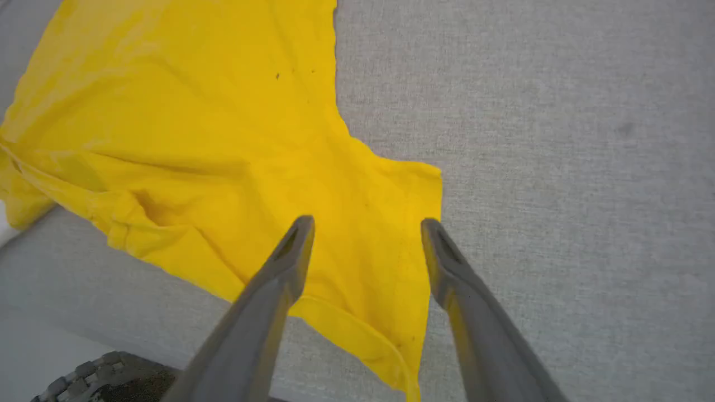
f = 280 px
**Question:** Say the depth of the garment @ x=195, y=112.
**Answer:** 7.1 in.

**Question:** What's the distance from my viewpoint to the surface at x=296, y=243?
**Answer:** 3.5 in.

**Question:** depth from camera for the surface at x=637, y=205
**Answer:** 4.9 in.

